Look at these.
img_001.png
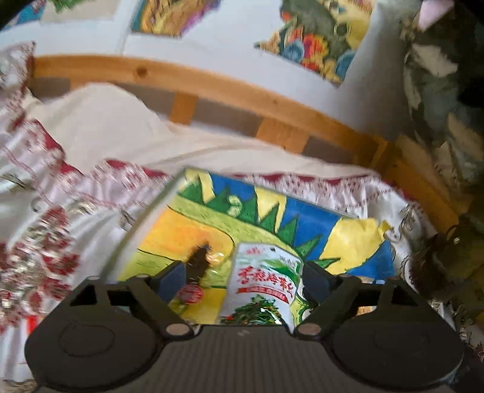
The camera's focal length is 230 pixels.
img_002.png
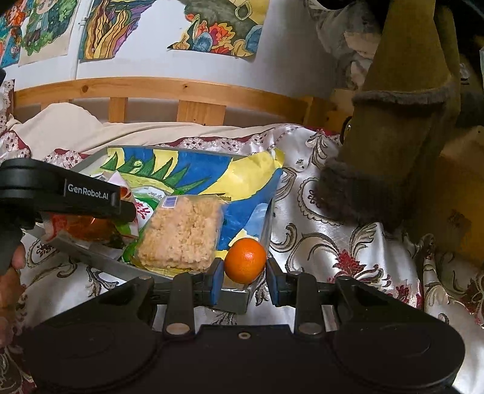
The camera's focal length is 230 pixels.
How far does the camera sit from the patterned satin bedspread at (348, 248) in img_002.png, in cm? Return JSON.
{"value_cm": 21.8}
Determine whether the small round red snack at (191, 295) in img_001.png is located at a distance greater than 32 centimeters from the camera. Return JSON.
{"value": false}
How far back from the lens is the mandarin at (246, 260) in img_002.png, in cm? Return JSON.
{"value_cm": 13.2}
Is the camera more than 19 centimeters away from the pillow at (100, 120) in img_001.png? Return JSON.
{"value": true}
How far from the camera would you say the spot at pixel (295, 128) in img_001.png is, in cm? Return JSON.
{"value_cm": 47.7}
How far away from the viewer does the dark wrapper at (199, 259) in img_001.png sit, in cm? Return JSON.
{"value_cm": 27.1}
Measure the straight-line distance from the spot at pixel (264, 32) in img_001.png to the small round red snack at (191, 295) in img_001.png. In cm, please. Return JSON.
{"value_cm": 52.9}
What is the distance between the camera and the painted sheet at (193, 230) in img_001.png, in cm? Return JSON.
{"value_cm": 30.8}
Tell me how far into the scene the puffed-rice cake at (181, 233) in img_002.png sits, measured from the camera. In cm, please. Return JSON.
{"value_cm": 20.9}
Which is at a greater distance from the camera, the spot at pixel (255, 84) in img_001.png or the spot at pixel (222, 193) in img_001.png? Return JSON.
{"value": "spot at pixel (255, 84) in img_001.png"}
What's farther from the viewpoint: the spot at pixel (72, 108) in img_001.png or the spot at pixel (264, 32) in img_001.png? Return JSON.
{"value": "spot at pixel (264, 32) in img_001.png"}
